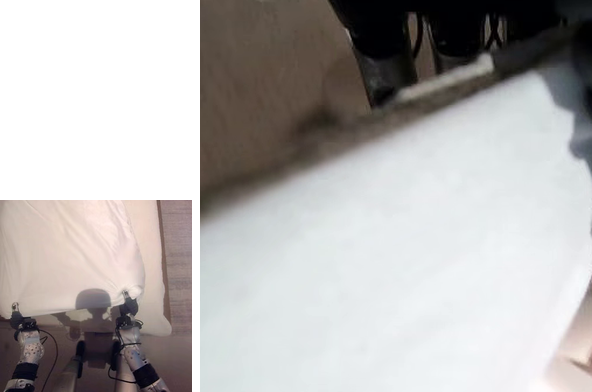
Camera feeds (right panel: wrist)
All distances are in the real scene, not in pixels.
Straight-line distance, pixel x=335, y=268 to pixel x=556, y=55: eight centimetres.
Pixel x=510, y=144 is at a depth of ten centimetres.
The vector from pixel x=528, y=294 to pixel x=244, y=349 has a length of nine centimetres.
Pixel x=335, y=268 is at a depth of nine centimetres.
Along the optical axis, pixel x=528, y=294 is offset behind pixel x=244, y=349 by four centimetres.
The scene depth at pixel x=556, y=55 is ten centimetres.
